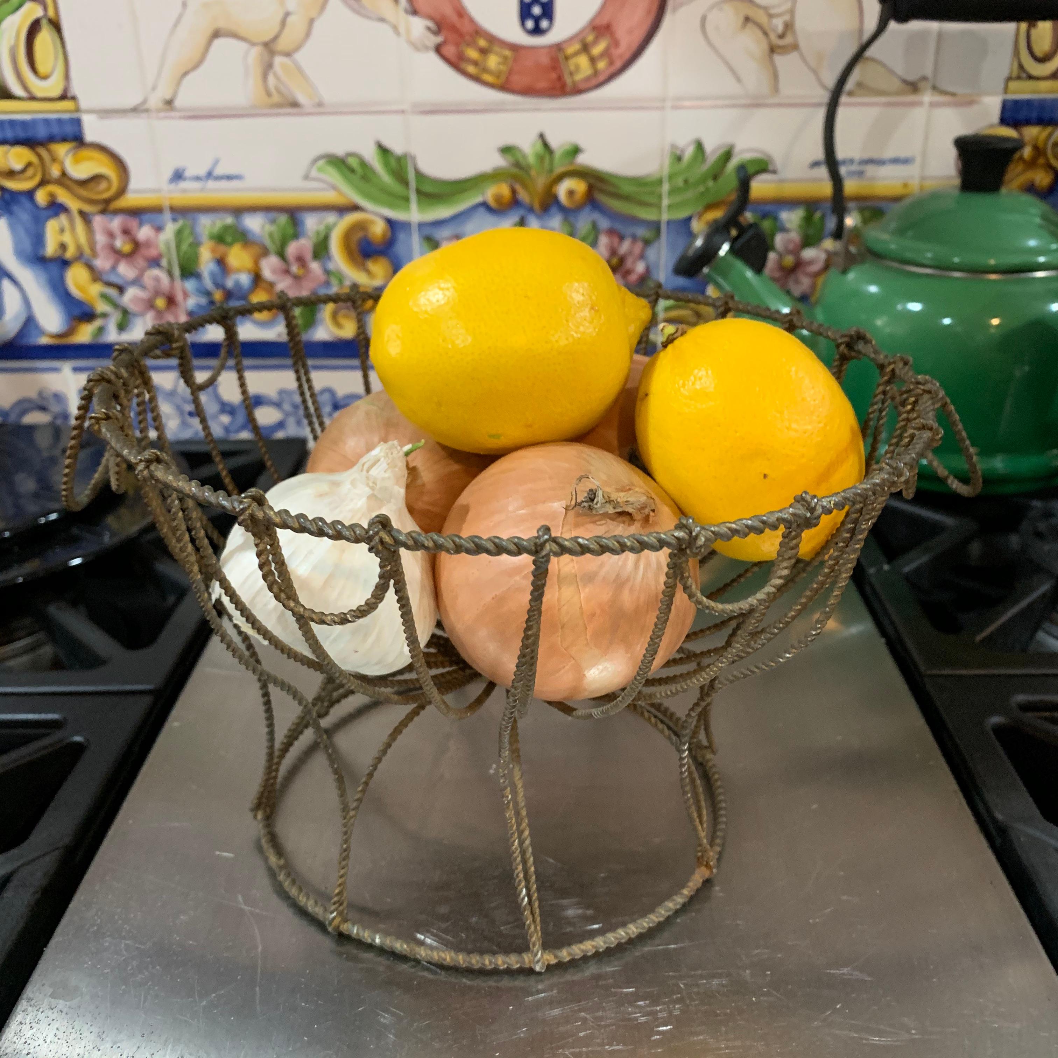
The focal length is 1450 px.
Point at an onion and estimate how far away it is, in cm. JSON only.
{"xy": [576, 585], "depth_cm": 42.0}
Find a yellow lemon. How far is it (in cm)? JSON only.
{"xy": [505, 340], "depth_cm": 43.8}
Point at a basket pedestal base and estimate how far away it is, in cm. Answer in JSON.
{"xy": [480, 959], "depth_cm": 46.0}
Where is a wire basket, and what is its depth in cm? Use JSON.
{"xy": [438, 661], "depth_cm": 49.2}
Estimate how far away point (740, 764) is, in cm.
54.9
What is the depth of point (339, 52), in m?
0.676
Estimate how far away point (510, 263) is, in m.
0.448
